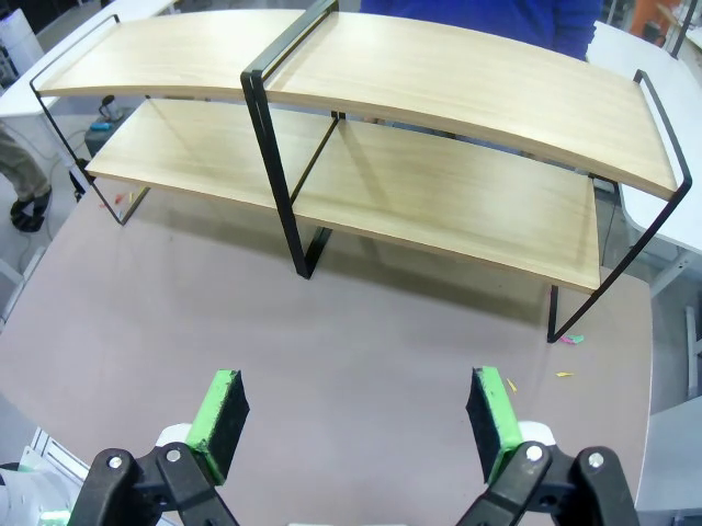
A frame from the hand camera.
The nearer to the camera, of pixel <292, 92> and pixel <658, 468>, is pixel <292, 92>.
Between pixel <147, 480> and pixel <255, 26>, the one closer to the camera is pixel <147, 480>.
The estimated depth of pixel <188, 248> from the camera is 665 millimeters.
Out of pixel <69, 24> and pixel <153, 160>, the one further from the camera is pixel <69, 24>.
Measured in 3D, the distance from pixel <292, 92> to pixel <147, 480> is 322 millimeters.
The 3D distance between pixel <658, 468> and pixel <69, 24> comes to 5389 millimeters.
